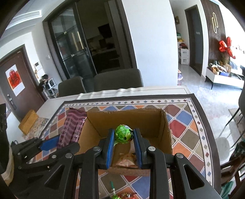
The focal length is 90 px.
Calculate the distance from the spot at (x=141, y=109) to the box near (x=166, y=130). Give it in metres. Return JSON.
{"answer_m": 0.079}
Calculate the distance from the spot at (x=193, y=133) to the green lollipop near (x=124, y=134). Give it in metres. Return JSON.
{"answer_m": 0.326}
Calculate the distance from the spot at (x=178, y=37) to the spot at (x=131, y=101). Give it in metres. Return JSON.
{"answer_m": 3.762}
